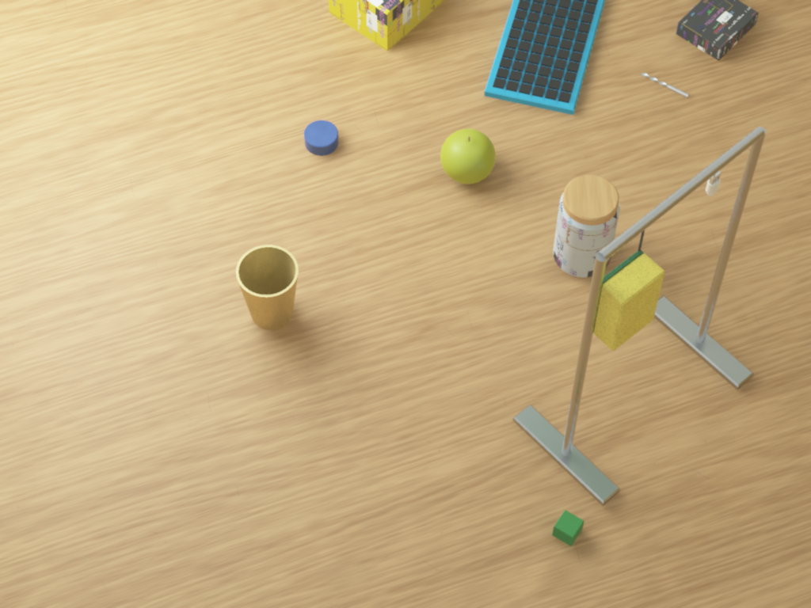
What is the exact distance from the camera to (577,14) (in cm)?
255.1

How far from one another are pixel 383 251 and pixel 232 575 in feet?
1.644

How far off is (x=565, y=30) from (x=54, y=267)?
80.8cm

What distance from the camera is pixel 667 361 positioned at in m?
2.262

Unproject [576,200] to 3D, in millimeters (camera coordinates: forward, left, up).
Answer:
(2229, -219, 132)

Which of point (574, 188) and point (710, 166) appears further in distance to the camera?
point (574, 188)

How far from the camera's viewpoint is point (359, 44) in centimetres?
254.1

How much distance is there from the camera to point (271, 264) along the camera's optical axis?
2.259 metres

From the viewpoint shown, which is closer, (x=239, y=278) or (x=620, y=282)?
(x=620, y=282)

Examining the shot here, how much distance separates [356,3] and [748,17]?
1.870 ft

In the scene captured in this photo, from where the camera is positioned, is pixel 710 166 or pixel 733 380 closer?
pixel 710 166

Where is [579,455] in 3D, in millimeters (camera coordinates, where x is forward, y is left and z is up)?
(2176, -216, -189)

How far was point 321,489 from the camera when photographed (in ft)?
7.096

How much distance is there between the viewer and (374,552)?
6.950 ft

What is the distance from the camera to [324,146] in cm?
241.7

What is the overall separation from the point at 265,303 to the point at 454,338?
0.254 m

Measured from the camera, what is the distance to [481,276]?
2.330m

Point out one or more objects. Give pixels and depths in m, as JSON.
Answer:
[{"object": "sponge", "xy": [628, 299], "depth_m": 1.840}]
